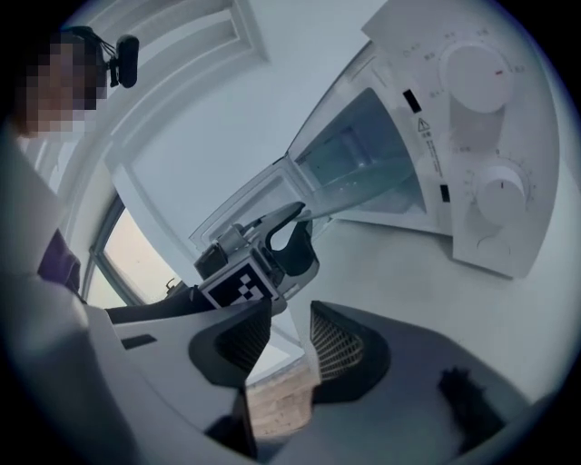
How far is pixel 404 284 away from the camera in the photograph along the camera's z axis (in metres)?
0.15

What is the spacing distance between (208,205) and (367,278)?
0.64 m

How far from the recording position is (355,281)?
0.712 feet

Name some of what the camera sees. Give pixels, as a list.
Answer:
- plate (362, 195)

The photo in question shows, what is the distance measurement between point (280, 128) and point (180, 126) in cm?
49.1

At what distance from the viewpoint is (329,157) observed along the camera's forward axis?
15.50 inches

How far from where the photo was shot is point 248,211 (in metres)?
0.36

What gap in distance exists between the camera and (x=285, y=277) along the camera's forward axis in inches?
5.89

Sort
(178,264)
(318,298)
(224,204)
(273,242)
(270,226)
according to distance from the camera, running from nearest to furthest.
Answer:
(270,226)
(318,298)
(224,204)
(273,242)
(178,264)

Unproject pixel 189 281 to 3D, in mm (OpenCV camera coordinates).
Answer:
(-497, 244, 555)

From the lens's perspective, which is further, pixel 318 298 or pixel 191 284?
pixel 191 284

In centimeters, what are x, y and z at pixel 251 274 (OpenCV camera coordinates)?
(-3.6, 3.8, 11.5)

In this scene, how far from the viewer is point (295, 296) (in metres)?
0.29

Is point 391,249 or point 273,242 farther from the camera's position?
point 273,242

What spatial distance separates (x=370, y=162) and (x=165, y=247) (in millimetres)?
934

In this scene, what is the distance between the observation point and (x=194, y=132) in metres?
0.47

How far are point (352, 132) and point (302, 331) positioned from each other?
22.55 inches

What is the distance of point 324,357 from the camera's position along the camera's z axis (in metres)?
0.09
